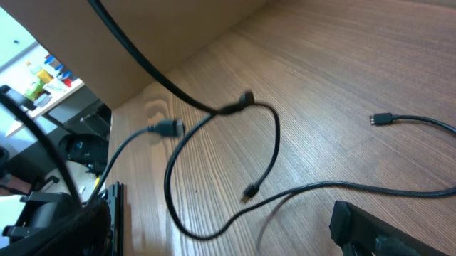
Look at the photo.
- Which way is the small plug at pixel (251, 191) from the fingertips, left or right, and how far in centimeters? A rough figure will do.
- Something like 4 cm right.
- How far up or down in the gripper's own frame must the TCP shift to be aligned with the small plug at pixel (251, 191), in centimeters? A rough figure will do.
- Go 17 cm down.
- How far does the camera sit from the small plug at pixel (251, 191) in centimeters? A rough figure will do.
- 37 cm from the camera.
